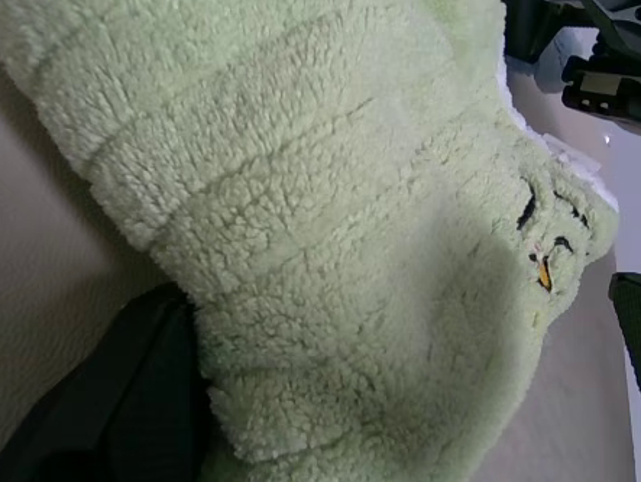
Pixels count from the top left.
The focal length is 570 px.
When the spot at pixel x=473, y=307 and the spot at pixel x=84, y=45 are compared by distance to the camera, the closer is the spot at pixel x=84, y=45.
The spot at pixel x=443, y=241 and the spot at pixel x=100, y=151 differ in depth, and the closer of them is the spot at pixel x=100, y=151.
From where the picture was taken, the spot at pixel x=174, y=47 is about 0.07 m away.
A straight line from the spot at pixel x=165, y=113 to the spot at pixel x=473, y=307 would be 0.06 m long.
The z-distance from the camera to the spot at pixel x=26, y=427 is 0.06 m.
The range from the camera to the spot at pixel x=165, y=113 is 0.08 m.
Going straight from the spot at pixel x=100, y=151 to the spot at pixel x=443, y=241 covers 0.06 m.
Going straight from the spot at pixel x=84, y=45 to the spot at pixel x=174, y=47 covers 0.01 m.
